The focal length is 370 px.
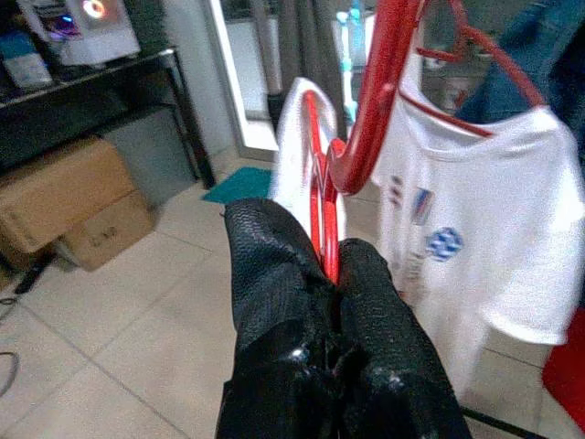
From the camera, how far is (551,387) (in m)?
0.79

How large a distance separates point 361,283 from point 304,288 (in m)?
0.01

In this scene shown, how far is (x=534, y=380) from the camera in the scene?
2.835ft

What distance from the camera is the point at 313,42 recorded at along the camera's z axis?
4.145 feet

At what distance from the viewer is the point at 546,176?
0.993 feet

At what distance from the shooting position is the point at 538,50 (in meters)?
0.33

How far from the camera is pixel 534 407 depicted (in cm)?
82.8

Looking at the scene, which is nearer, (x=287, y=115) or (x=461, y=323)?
(x=287, y=115)

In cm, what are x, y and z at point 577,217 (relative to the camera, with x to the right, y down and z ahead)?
(23.2, 0.2, 29.7)

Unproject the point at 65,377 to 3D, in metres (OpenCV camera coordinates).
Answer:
(-0.638, 0.458, 1.035)

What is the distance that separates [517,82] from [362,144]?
0.35 meters

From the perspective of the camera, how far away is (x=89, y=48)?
1.27 m

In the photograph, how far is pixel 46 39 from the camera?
1.35 m

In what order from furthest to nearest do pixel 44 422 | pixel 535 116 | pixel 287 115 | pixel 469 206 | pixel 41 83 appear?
1. pixel 41 83
2. pixel 44 422
3. pixel 469 206
4. pixel 535 116
5. pixel 287 115

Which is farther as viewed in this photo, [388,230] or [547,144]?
[388,230]

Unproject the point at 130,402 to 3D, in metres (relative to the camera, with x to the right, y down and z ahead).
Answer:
(-0.407, 0.475, 0.927)

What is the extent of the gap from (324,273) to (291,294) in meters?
0.02

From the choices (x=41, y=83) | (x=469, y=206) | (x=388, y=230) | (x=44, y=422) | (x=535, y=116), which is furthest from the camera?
(x=41, y=83)

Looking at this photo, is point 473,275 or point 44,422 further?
point 44,422

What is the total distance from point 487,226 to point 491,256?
33 millimetres

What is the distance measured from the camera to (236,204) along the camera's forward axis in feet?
0.32

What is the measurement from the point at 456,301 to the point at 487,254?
0.10 metres

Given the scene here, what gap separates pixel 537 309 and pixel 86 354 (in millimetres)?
1170
